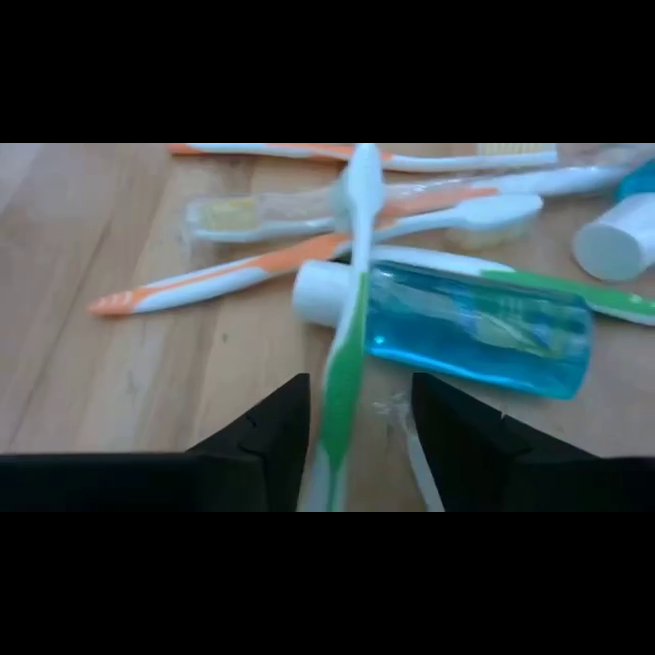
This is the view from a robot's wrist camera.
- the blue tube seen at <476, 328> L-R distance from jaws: right by 3 centimetres
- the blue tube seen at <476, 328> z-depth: 9 centimetres
